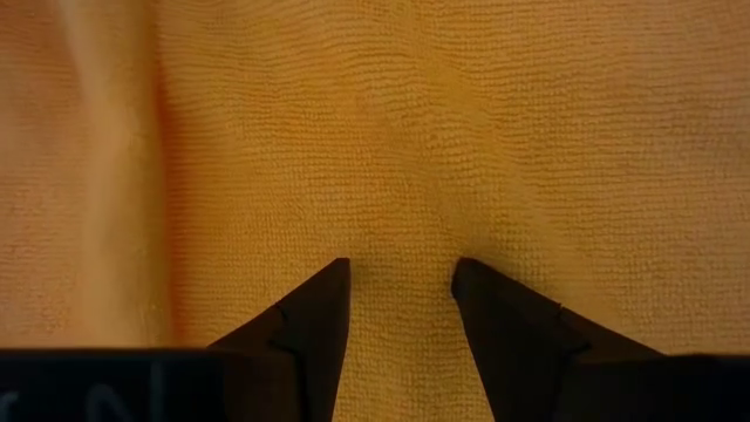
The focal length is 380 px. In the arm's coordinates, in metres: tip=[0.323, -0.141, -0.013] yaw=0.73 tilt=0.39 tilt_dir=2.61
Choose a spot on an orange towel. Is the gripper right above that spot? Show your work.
Orange towel: at (399, 176)
Going straight down, the gripper lands at: (412, 280)
Gap right in the picture ≈ -0.002 m
Gap up in the picture ≈ 0.029 m
Picture right, in the arm's axes = (cos(yaw), sin(yaw)) = (cos(0.73), sin(0.73)) = (0.745, 0.667)
Picture up, in the arm's axes = (-sin(yaw), cos(yaw)) = (-0.667, 0.745)
Move = gap right × picture right + gap up × picture up = -0.002 × (0.745, 0.667) + 0.029 × (-0.667, 0.745) = (-0.021, 0.020) m
Goal = tip + move = (0.323, -0.141) + (-0.021, 0.020) = (0.302, -0.121) m
Distance to move = √((-0.021)² + 0.020²) = 0.029 m
Lined up (within 0.02 m)? 0.029 ≥ 0.02, so no
